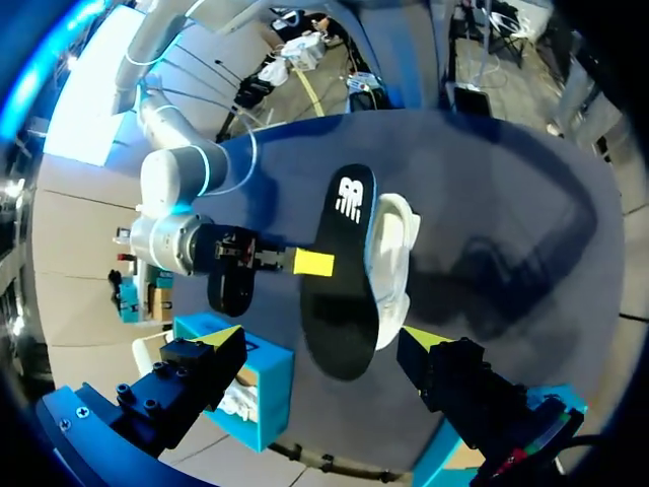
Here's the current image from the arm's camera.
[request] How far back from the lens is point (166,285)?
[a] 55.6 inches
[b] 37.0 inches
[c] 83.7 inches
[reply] [a]
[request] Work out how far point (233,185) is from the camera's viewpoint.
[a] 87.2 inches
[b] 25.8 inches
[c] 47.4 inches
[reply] [b]
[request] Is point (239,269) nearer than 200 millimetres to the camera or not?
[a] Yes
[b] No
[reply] [b]
